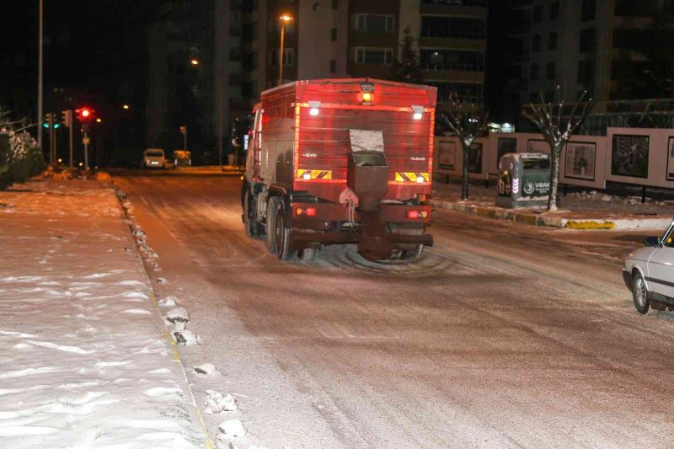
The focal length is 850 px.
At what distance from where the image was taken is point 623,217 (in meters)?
23.2

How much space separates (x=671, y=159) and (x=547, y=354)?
20.9 metres

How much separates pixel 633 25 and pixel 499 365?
66.1m

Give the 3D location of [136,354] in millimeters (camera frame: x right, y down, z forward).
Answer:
(-1815, 1177, 7734)

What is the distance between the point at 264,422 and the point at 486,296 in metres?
6.45

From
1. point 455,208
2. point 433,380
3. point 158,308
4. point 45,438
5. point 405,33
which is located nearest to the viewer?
point 45,438

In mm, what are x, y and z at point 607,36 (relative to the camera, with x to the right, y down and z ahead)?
(21726, -15117, 68625)

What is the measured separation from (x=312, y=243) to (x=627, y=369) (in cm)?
795

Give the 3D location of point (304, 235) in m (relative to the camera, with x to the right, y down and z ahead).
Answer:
(-0.57, 0.19, 14.94)

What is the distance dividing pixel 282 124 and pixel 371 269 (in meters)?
3.26

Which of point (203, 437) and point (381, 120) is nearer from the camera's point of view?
point (203, 437)

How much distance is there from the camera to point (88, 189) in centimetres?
3228

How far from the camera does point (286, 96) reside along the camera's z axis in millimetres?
15523

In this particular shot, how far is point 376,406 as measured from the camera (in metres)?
6.90

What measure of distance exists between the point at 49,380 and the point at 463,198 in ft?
85.3

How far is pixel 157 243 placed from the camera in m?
18.3

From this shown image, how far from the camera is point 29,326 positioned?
8.70m

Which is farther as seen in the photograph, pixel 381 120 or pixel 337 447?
pixel 381 120

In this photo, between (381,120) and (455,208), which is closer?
(381,120)

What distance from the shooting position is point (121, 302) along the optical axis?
10.2 m

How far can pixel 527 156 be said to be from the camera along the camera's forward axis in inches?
1089

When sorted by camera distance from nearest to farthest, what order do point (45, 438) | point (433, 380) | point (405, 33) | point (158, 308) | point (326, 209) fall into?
point (45, 438) < point (433, 380) < point (158, 308) < point (326, 209) < point (405, 33)

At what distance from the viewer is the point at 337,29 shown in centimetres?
7731
